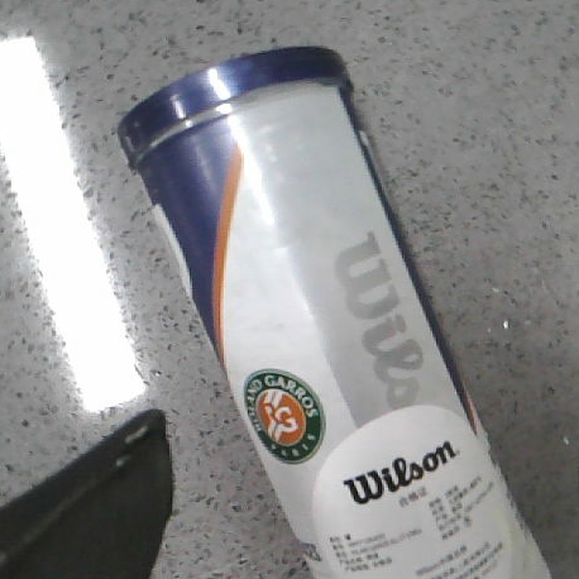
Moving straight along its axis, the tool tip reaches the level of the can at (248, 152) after 8.1 centimetres.
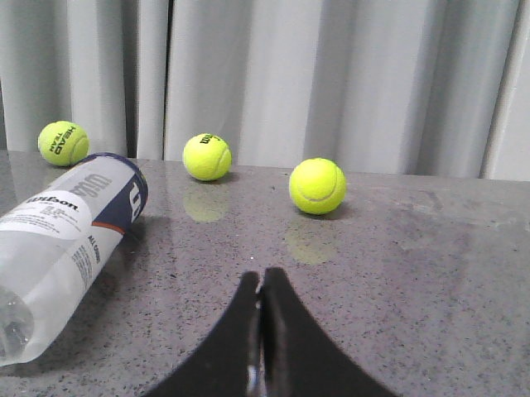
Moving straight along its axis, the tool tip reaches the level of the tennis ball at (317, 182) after 33.7 centimetres.
